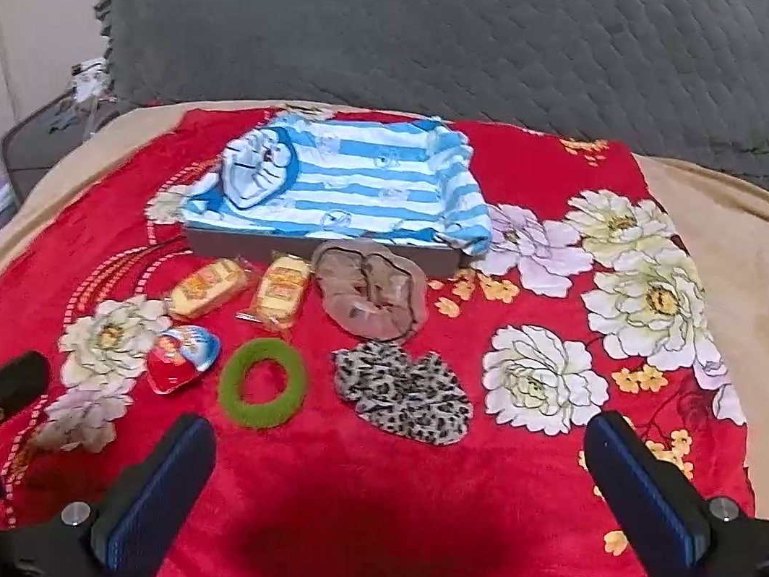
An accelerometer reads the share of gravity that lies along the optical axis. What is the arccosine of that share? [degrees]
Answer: 46 degrees
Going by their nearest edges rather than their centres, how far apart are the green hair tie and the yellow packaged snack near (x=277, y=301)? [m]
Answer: 0.024 meters
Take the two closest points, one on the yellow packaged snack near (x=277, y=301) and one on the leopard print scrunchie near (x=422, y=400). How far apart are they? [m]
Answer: 0.084 meters
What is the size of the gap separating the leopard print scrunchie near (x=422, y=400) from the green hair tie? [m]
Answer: 0.030 meters
